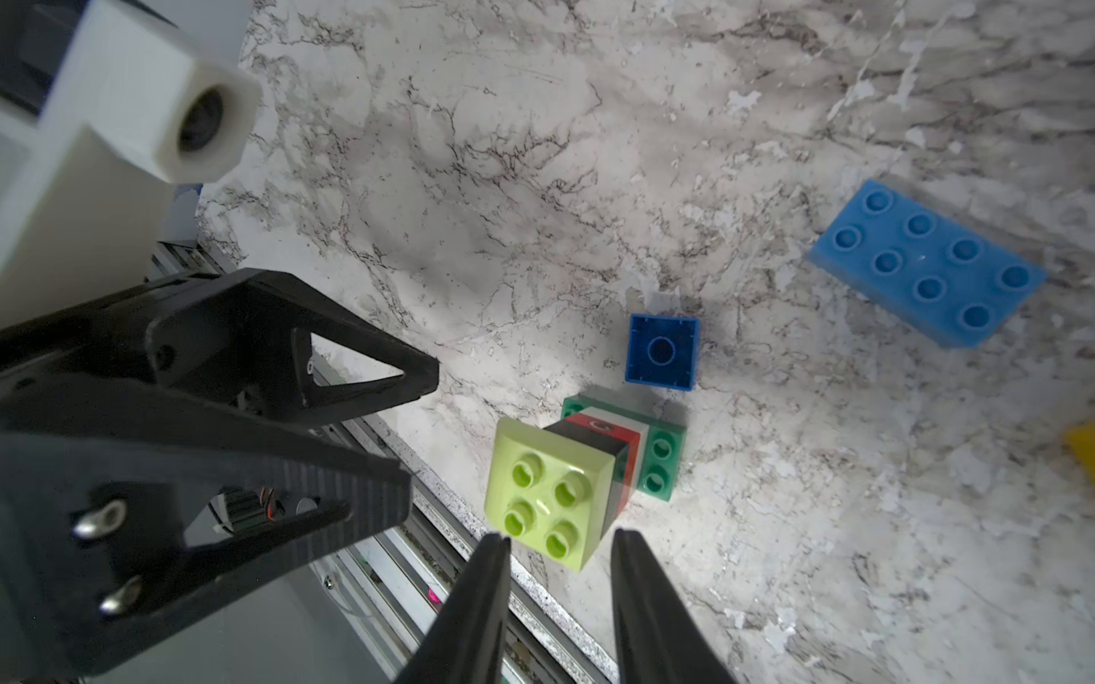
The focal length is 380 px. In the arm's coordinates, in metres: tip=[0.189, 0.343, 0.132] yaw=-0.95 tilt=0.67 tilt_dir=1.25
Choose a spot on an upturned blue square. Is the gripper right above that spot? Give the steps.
Upturned blue square: pixel (664, 352)
Spot straight below the gripper: (594, 513)
Gap right in the picture ≈ 0.012 m
Gap up in the picture ≈ 0.051 m
Picture right, in the arm's axes = (cos(yaw), sin(yaw)) = (cos(-0.95), sin(-0.95)) = (0.582, -0.813)
Picture up, in the arm's axes = (-sin(yaw), cos(yaw)) = (0.813, 0.582)
Move = gap right · picture right + gap up · picture up = 0.012 · (0.582, -0.813) + 0.051 · (0.813, 0.582) = (0.048, 0.020) m
Target = tip + move = (0.189, 0.343) + (0.048, 0.020) = (0.237, 0.363) m
Distance to move = √(0.048² + 0.020²) = 0.052 m
Lined up (within 0.02 m)? 0.052 ≥ 0.02, so no
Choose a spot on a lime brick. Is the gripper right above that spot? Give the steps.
Lime brick: pixel (552, 492)
Spot straight below the gripper: (594, 513)
Gap right in the picture ≈ -0.012 m
Gap up in the picture ≈ 0.007 m
Picture right, in the arm's axes = (cos(yaw), sin(yaw)) = (cos(-0.95), sin(-0.95)) = (0.582, -0.813)
Picture up, in the arm's axes = (-sin(yaw), cos(yaw)) = (0.813, 0.582)
Move = gap right · picture right + gap up · picture up = -0.012 · (0.582, -0.813) + 0.007 · (0.813, 0.582) = (-0.001, 0.014) m
Target = tip + move = (0.189, 0.343) + (-0.001, 0.014) = (0.188, 0.357) m
Distance to move = √((-0.001)² + 0.014²) = 0.014 m
Lined up (within 0.02 m)? 0.014 < 0.02, so yes
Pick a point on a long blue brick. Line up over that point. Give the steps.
Long blue brick: pixel (927, 264)
Spot straight below the gripper: (594, 513)
Gap right in the picture ≈ 0.110 m
Gap up in the picture ≈ 0.081 m
Picture right, in the arm's axes = (cos(yaw), sin(yaw)) = (cos(-0.95), sin(-0.95)) = (0.582, -0.813)
Picture up, in the arm's axes = (-sin(yaw), cos(yaw)) = (0.813, 0.582)
Move = gap right · picture right + gap up · picture up = 0.110 · (0.582, -0.813) + 0.081 · (0.813, 0.582) = (0.130, -0.042) m
Target = tip + move = (0.189, 0.343) + (0.130, -0.042) = (0.319, 0.301) m
Distance to move = √(0.130² + (-0.042)²) = 0.137 m
Lined up already (within 0.02 m)? 0.137 ≥ 0.02, so no
